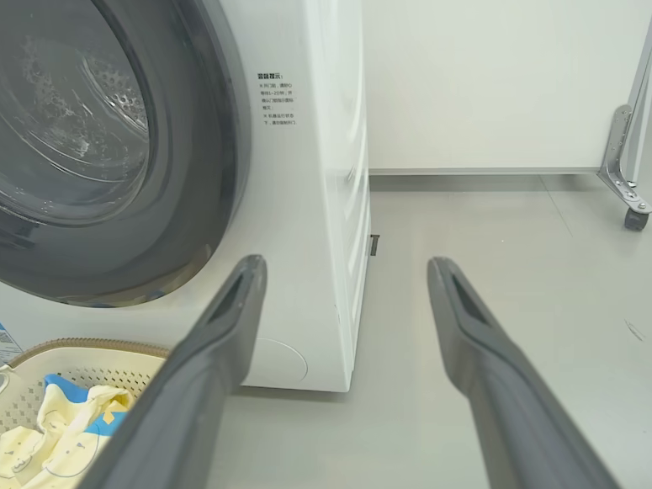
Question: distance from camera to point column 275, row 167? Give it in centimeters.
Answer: Close to 36.8 cm.

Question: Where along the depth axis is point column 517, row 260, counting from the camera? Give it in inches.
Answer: It's about 31.4 in away.

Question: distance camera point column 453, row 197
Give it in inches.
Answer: Its depth is about 40.2 in.

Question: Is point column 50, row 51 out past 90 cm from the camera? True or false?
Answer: False

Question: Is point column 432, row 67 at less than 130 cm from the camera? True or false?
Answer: True

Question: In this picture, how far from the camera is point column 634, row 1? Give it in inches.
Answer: 29.0 in or so.

